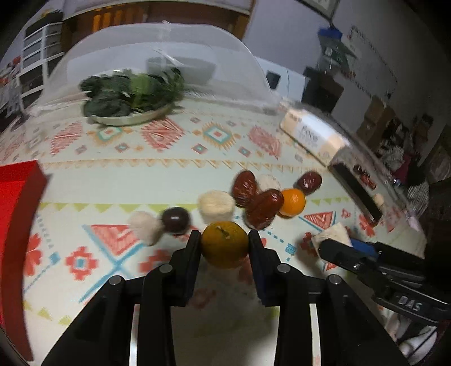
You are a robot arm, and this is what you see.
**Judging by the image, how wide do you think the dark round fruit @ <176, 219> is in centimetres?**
Around 2.4cm

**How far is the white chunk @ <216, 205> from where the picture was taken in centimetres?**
Around 15.7cm

